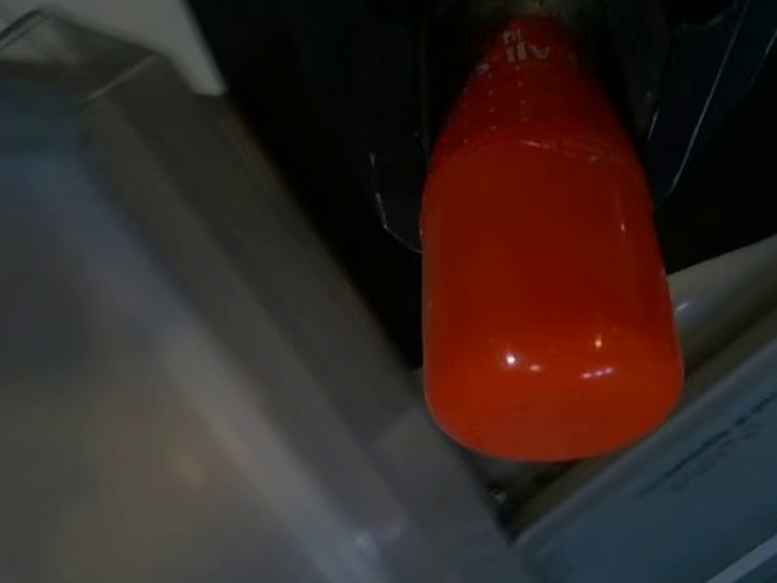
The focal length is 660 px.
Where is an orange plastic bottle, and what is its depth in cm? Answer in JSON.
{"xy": [555, 361], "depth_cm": 6.1}
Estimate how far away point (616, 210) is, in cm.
6.5
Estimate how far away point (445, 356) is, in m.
0.066
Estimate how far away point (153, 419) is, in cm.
34.9
